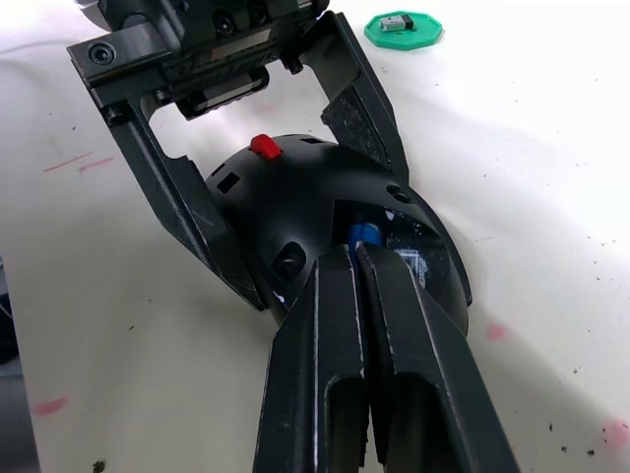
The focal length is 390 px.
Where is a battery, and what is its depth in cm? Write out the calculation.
Pixel: (401, 22)
Edges: (381, 24), (413, 21)
Span in pixels = √((413 - 381)² + (24 - 21)²) = 32 px
True span ≈ 1.9 cm
Depth = focal length · true span / span in pixels = 390 · 1.9 / 32 = 23.2 cm
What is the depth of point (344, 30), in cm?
12.7
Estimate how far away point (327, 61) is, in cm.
13.4
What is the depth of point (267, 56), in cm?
13.4
